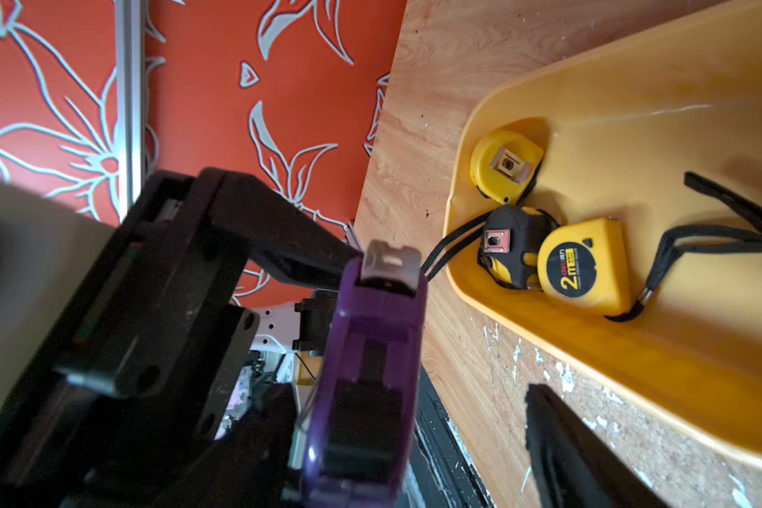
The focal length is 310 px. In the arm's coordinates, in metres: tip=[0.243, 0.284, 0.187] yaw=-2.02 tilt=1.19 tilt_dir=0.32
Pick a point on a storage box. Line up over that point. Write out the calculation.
Storage box: pixel (696, 119)
Going straight down, the gripper lands at: (616, 375)
Gap right in the image ≈ 0.036 m
Gap up in the image ≈ 0.133 m
Image right, in the arm's axes = (cos(yaw), sin(yaw)) = (cos(-2.02), sin(-2.02)) = (-0.434, -0.901)
Image up, in the arm's axes = (-sin(yaw), cos(yaw)) = (0.901, -0.434)
Move = gap right * image right + gap up * image up = 0.036 * (-0.434, -0.901) + 0.133 * (0.901, -0.434) = (0.104, -0.090) m
Target = tip + move = (0.243, 0.284) + (0.104, -0.090) = (0.347, 0.194) m
Length of the move = sqrt(0.104^2 + (-0.090)^2) = 0.138 m
Lined up before moving (within 0.02 m)? 0.138 >= 0.02, so no
